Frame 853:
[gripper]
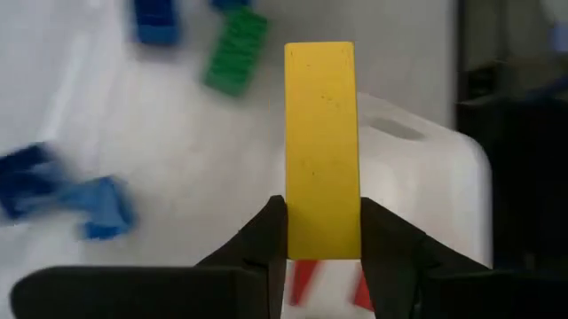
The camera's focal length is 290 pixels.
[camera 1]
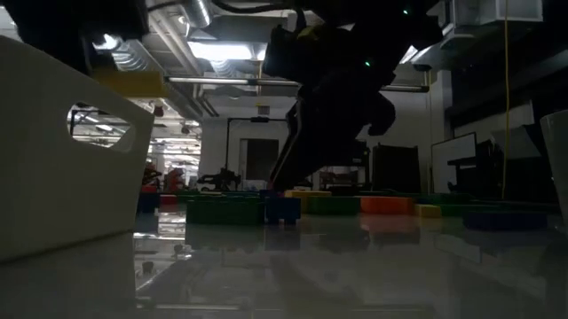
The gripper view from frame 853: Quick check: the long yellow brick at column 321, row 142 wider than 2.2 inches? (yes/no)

no

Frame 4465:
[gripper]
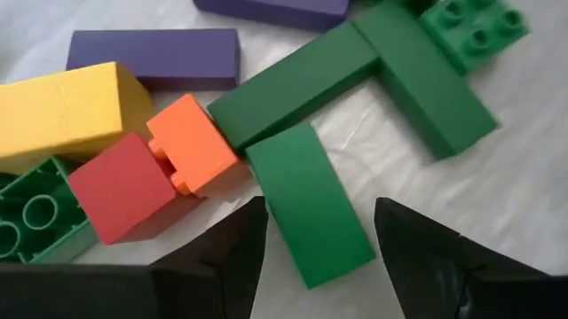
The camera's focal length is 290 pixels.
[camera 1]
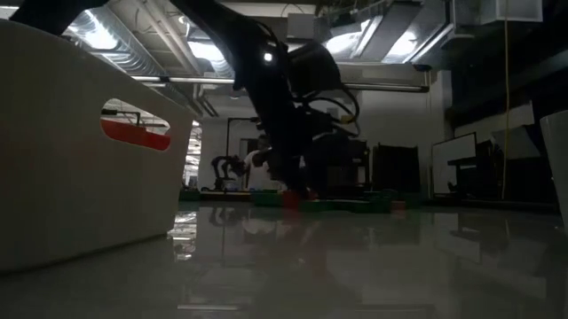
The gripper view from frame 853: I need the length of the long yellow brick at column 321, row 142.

Best guess, 2.9 inches.

